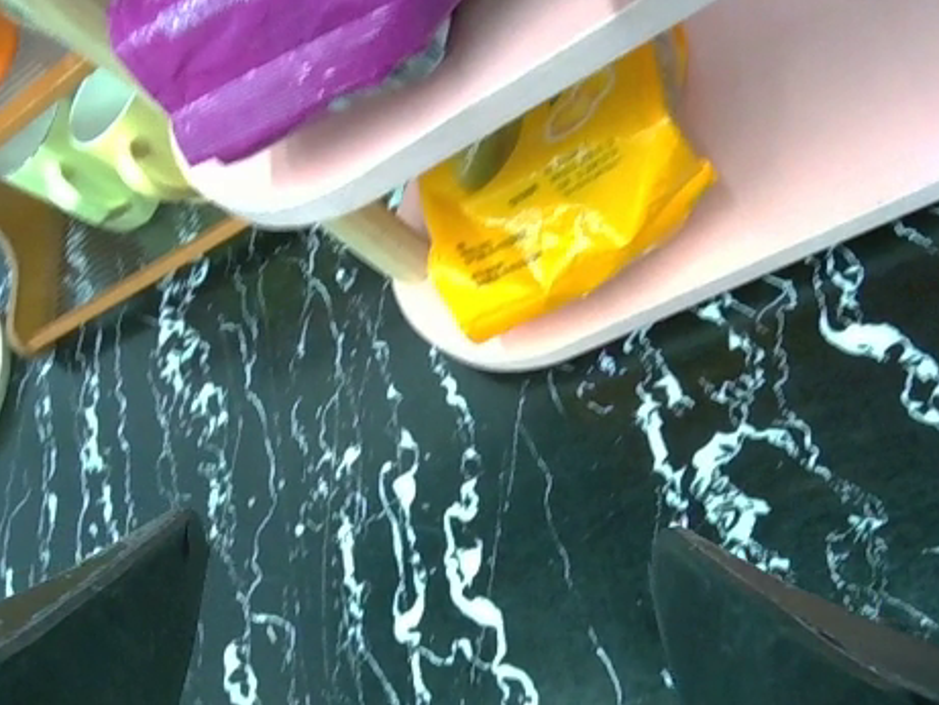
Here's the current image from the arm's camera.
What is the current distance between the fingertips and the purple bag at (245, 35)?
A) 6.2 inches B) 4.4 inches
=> A
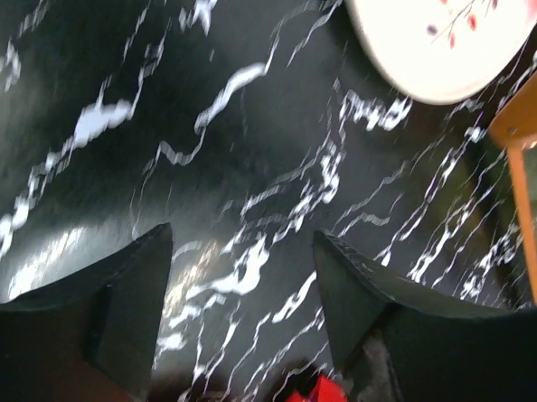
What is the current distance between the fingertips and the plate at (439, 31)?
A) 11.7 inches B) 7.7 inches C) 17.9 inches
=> B
